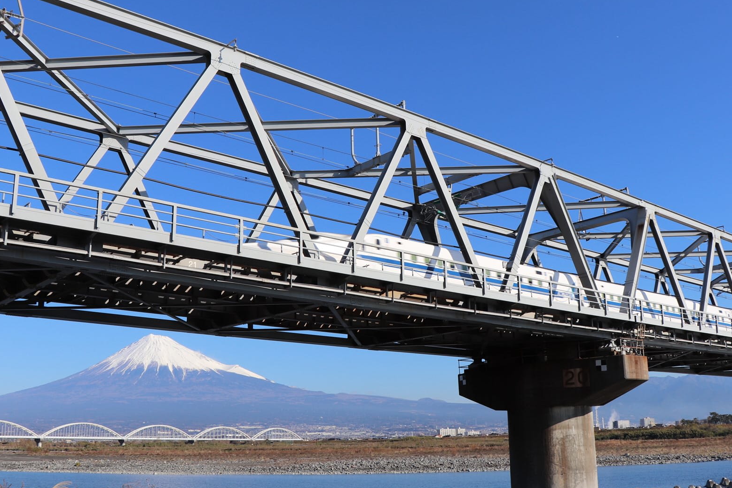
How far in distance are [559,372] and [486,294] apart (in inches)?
371

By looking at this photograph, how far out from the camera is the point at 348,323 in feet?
86.7

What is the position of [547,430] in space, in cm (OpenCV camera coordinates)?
(768, 791, 3050)

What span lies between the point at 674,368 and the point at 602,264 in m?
7.98

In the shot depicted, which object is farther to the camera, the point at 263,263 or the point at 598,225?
the point at 598,225

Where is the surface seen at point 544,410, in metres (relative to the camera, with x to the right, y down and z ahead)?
(7.69, 7.15, 30.90)

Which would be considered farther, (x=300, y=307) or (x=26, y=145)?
(x=300, y=307)

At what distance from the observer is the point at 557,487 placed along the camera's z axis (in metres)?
29.6

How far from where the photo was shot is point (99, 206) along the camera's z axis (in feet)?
54.5

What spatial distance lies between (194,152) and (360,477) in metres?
51.6

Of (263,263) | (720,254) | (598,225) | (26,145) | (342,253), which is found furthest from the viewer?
(720,254)

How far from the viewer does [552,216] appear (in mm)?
30424

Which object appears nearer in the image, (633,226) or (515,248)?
(515,248)

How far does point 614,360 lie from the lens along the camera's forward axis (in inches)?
1181

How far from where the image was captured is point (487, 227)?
4001cm

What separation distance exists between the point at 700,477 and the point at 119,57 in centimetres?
6063

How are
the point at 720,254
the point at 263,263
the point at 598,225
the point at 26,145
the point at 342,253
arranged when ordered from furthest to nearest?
the point at 720,254 → the point at 598,225 → the point at 342,253 → the point at 263,263 → the point at 26,145

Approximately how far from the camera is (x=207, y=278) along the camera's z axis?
18.8 meters

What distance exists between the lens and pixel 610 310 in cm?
2959

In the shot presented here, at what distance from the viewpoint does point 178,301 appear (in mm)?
22574

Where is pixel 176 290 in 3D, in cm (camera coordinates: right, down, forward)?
(-576, 142, 2182)

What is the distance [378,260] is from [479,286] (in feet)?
12.3

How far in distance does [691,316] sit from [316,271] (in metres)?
25.9
